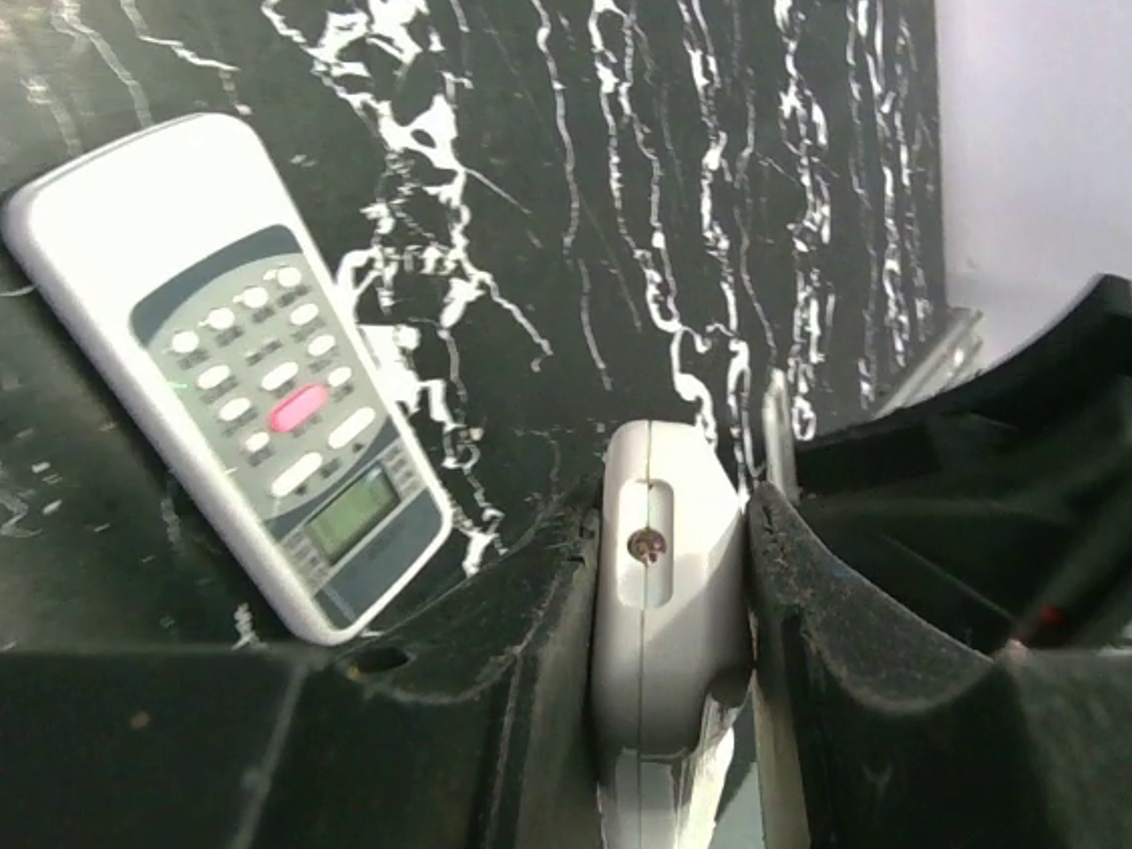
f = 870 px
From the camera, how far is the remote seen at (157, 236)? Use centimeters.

18.3 cm.

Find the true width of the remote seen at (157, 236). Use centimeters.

5.3 cm.

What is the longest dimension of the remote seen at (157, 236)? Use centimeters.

13.3 cm.

